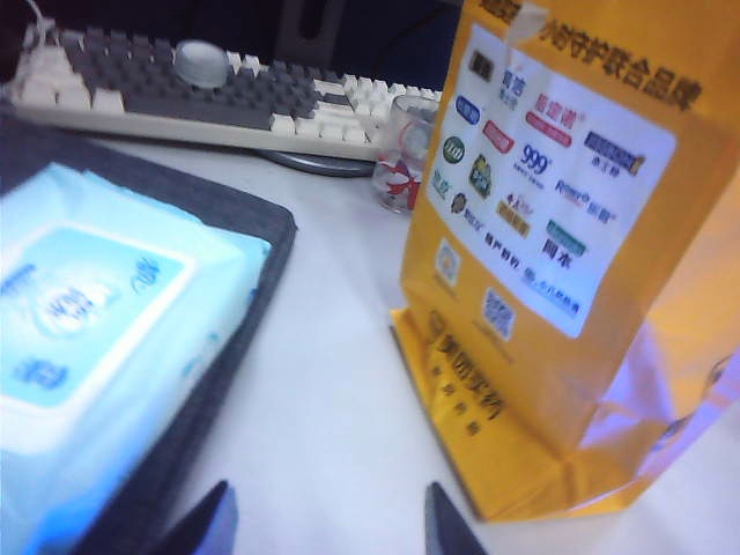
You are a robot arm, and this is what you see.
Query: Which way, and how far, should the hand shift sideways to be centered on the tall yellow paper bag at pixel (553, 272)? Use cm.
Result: 7.2 centimeters right
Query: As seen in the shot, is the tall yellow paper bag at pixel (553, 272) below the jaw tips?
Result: no
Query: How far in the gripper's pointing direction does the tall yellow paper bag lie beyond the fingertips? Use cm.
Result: 10.8 centimeters
